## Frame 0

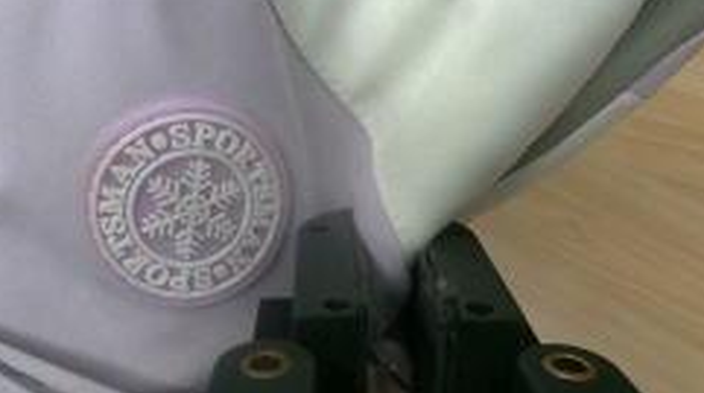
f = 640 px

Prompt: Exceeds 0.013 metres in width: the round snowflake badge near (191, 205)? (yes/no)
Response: yes

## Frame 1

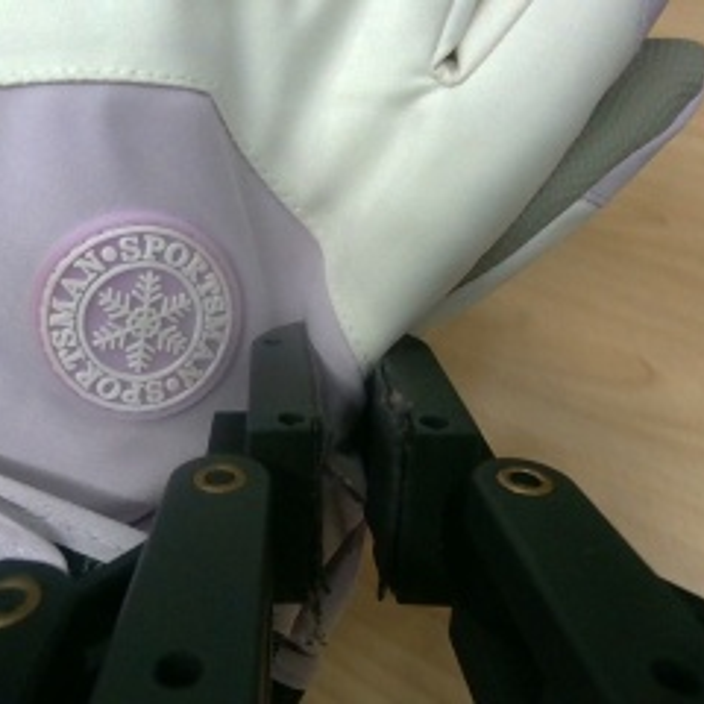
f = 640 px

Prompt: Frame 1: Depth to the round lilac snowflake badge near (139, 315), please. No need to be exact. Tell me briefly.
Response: 0.09 metres, roughly.

